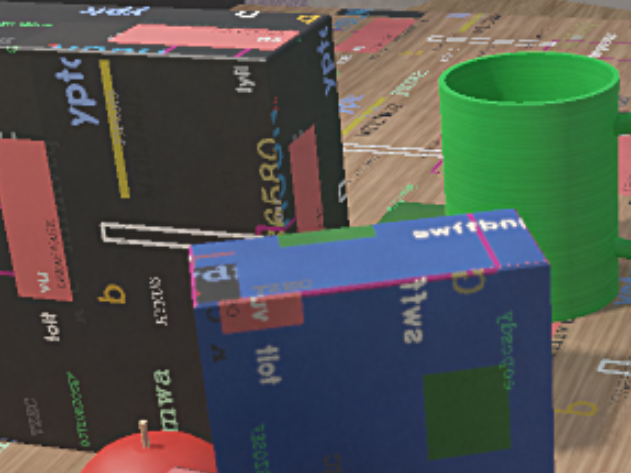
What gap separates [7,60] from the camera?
592 millimetres

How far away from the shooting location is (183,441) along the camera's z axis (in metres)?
0.54

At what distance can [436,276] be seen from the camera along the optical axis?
37.8cm

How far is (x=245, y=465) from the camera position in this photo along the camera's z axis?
392 mm

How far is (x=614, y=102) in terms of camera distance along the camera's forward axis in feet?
2.34

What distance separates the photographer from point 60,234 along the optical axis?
0.62 metres
